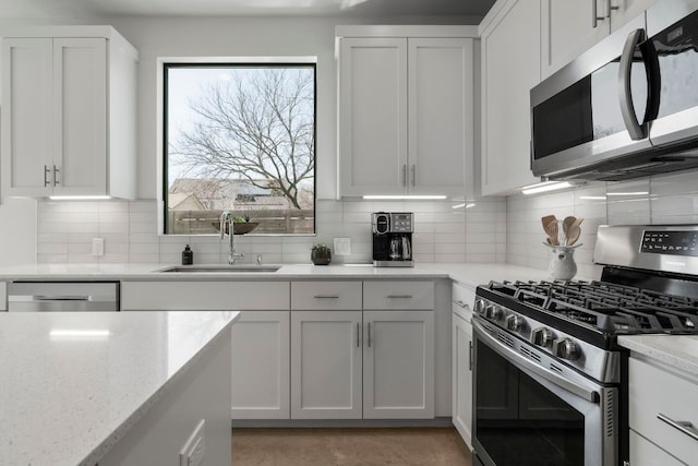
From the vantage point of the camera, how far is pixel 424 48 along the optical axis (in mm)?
2732

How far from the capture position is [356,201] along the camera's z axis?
3.07 meters

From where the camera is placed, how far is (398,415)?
8.05 feet

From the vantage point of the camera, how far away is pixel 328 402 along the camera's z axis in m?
2.45

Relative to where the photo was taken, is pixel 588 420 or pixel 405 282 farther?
pixel 405 282

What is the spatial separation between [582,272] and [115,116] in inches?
110

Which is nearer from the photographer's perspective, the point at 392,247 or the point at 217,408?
the point at 217,408

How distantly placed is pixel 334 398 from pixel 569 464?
4.80ft

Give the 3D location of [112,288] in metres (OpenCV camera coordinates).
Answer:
(-1.28, 0.30, 2.44)

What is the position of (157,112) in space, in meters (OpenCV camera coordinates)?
(-1.31, -0.82, 3.07)

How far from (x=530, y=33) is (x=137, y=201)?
259 cm

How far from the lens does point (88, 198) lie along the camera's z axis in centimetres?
288

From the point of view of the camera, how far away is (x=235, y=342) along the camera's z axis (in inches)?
95.8

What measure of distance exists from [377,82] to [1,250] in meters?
2.60

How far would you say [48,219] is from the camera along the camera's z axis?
10.1 ft

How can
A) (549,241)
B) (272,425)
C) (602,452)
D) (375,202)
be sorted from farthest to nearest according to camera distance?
(375,202), (272,425), (549,241), (602,452)

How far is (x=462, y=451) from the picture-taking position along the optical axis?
2.28m

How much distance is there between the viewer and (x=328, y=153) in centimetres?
308

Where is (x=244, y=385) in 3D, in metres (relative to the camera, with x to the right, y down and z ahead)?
(-0.57, 0.83, 2.45)

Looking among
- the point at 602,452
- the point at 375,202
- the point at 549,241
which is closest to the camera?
the point at 602,452

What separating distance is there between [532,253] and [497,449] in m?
1.37

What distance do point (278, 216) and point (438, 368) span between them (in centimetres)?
151

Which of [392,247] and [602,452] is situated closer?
[602,452]
